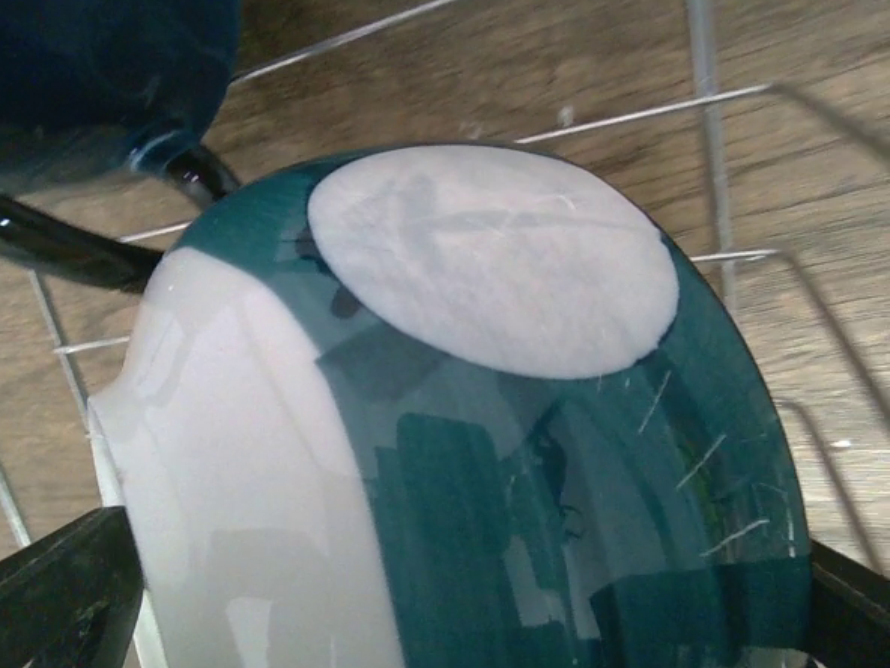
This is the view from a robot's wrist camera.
Would a rightward motion of the gripper carry it away from the dark blue mug? (Y/N) Answer: Y
To get to the dark blue mug in this view, which way must the small bowl at pixel (499, 408) slide, left or right? Answer: left
If someone slid the small bowl at pixel (499, 408) over to the dark blue mug, would it travel up or down in the frame? Answer: up
